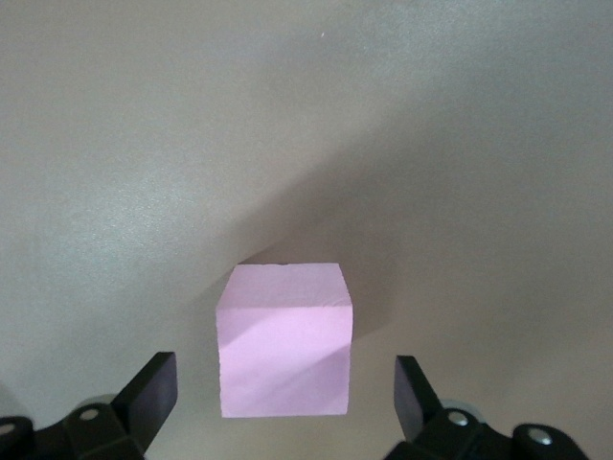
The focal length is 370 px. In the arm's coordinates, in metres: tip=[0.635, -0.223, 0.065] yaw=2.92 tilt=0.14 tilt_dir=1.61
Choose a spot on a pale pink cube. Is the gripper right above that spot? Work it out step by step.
Pale pink cube: at (283, 337)
Where the gripper would land: (286, 360)
Error right in the picture: about 0.000 m
Error up in the picture: about 0.011 m
Picture right, in the arm's axes = (cos(yaw), sin(yaw)) = (cos(2.92), sin(2.92)) = (-0.976, 0.220)
Picture up, in the arm's axes = (-sin(yaw), cos(yaw)) = (-0.220, -0.976)
Move = error right * picture right + error up * picture up = 0.000 * (-0.976, 0.220) + 0.011 * (-0.220, -0.976) = (-0.002, -0.011) m
Target = tip + move = (0.635, -0.223) + (-0.002, -0.011) = (0.633, -0.234) m
Length of the move = sqrt((-0.002)^2 + (-0.011)^2) = 0.011 m
Lined up (within 0.02 m)? 0.011 < 0.02, so yes
